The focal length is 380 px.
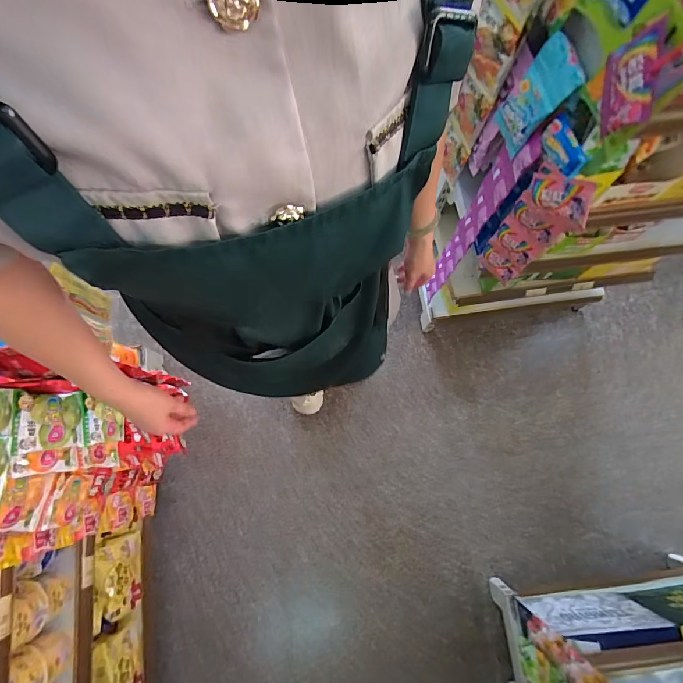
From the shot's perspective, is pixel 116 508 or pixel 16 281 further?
pixel 116 508

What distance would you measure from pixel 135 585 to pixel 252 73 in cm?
130.0

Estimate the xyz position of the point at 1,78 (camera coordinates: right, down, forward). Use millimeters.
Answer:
(-123, -95, 138)

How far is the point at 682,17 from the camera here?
0.38 m

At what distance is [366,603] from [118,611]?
72.4 cm

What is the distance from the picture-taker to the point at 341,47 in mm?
178

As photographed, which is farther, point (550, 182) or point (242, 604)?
point (242, 604)

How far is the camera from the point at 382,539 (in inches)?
51.01

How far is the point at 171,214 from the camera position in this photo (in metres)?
0.19

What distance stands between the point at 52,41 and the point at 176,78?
0.04 meters

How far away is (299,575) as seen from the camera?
1259mm

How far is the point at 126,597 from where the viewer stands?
1.01m

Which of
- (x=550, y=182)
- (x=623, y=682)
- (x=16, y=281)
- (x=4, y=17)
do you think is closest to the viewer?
(x=4, y=17)

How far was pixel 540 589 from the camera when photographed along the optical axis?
1.19 metres

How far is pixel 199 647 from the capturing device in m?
1.21

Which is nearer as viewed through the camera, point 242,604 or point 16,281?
point 16,281

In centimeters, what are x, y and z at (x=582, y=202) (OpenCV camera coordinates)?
(35.2, -20.2, 55.9)

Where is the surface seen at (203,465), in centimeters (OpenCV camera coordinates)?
(-48.8, 43.9, 135.5)

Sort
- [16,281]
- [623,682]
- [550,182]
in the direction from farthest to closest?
[623,682]
[550,182]
[16,281]

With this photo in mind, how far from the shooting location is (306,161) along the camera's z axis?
19.5cm

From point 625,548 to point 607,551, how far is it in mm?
70

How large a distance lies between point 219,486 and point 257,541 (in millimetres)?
228

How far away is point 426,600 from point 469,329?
3.142 ft
